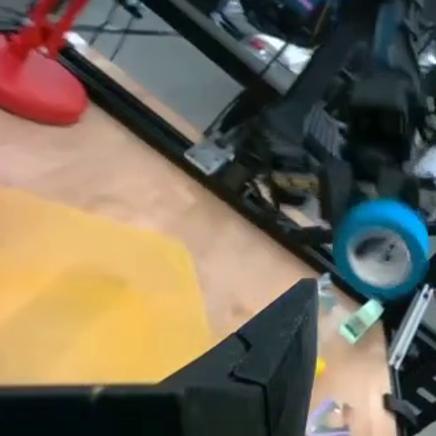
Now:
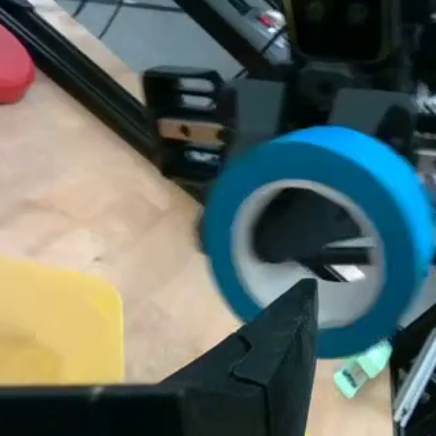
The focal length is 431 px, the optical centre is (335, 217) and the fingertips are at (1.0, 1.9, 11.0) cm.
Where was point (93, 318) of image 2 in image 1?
[172, 267]
